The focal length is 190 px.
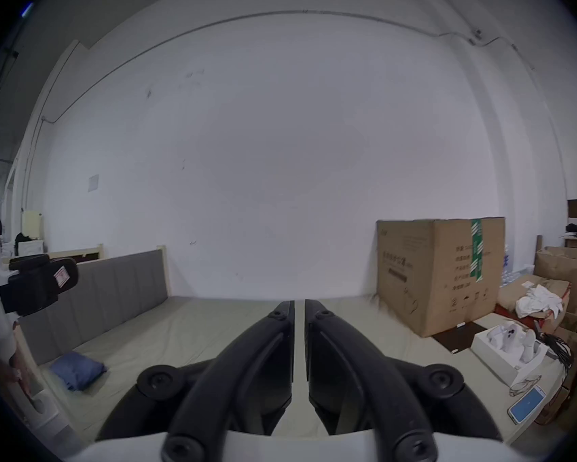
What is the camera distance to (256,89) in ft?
3.904

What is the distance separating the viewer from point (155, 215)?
127.9 cm

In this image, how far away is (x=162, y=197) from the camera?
1.270 meters

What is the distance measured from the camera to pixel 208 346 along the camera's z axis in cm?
67.7

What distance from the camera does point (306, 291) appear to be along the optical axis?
4.031 ft

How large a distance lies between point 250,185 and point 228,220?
27.7 centimetres

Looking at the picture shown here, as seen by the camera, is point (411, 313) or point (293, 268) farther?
point (293, 268)

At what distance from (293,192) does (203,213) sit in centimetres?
63.3

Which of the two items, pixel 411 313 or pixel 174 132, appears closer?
pixel 411 313

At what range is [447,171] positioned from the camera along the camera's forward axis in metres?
1.115

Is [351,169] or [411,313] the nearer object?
[411,313]

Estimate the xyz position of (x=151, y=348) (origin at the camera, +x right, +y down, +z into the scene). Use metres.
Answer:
(-0.584, 0.500, 0.585)

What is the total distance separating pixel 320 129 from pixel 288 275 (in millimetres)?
998

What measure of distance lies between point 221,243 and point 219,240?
0.025m

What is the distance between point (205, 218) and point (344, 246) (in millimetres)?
953

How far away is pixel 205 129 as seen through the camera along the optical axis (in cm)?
122.9

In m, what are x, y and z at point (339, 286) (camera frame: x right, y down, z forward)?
(0.332, 0.367, 1.217)

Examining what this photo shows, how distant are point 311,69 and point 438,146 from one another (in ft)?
3.856

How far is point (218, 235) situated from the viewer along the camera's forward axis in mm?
1250

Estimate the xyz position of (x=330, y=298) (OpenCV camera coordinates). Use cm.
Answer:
(27.1, 44.4, 120.2)

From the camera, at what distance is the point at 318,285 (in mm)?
1224
